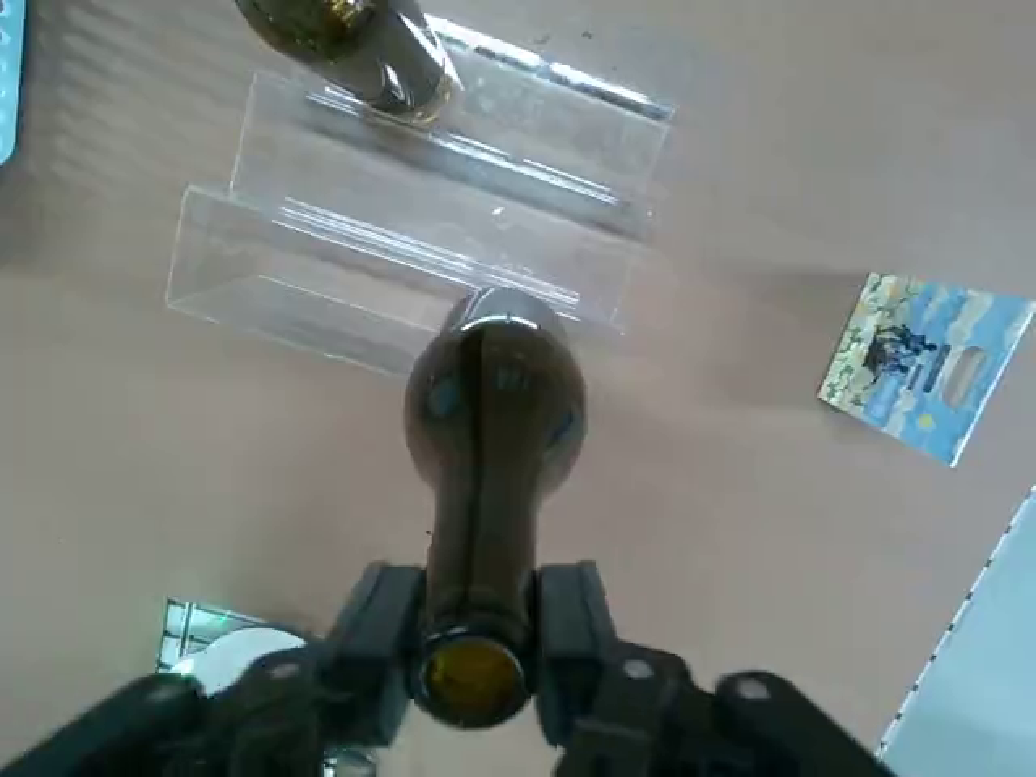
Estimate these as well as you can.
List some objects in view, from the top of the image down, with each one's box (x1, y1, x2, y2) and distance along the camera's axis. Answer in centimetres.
- clear acrylic rack: [167, 18, 673, 372], 52.6 cm
- blue patterned card: [819, 274, 1036, 466], 47.0 cm
- light blue board: [884, 495, 1036, 777], 70.0 cm
- white round object: [172, 626, 306, 696], 62.2 cm

